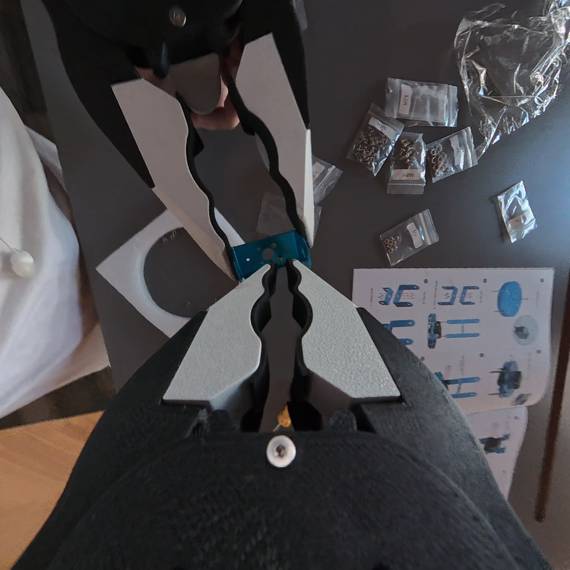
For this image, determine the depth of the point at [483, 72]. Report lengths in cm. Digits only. 25.5
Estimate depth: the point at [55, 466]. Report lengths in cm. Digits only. 133.1
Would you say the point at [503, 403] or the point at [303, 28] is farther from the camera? point at [503, 403]
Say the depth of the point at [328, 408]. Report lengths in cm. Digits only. 6.9
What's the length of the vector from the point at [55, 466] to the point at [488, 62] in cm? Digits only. 222.1
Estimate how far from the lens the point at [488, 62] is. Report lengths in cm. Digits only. 25.4
